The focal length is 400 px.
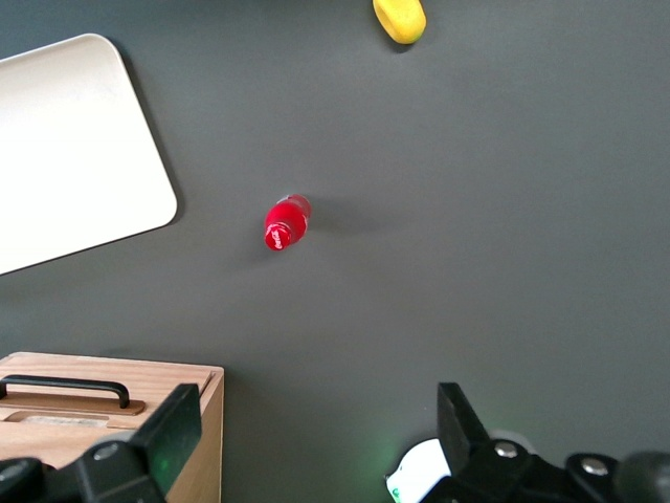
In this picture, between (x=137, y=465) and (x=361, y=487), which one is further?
(x=361, y=487)

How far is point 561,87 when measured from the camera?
567 millimetres

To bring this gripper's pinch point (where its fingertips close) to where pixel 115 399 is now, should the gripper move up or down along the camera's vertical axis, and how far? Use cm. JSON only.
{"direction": "down", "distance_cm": 13.9}

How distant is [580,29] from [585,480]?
2.127ft

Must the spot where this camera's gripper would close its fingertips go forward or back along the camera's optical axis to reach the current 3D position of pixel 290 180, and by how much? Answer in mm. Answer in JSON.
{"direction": "forward", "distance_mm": 430}

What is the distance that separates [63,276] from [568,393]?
842 mm

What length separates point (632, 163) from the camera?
596 mm

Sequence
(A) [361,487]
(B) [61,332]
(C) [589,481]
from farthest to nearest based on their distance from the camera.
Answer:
(A) [361,487], (B) [61,332], (C) [589,481]

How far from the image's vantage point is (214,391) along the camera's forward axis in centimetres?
58.7

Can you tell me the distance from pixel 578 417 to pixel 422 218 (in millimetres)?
460

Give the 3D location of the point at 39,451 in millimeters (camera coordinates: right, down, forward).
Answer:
(-320, 212, 427)

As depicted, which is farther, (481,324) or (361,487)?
(361,487)

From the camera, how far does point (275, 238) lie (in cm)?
46.5

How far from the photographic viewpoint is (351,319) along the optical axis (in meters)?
0.64

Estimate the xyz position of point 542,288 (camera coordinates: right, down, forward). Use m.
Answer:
(0.323, 0.058, 0.639)

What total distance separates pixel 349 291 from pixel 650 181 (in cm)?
48.6

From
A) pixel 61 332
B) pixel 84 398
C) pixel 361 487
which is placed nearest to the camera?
pixel 84 398

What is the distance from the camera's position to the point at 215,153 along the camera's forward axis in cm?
57.2

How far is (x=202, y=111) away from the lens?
1.829 feet

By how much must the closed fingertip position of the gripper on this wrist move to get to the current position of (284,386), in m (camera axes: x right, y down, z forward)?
(-0.082, 0.167, 0.509)

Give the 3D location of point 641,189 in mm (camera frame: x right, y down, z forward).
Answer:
(457, -96, 606)

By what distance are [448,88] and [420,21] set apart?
9.8 cm

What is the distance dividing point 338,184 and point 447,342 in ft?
1.01

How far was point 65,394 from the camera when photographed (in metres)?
0.52

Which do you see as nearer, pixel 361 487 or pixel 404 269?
pixel 404 269

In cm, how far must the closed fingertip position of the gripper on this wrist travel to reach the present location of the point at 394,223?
47.0

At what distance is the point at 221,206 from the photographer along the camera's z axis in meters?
0.59
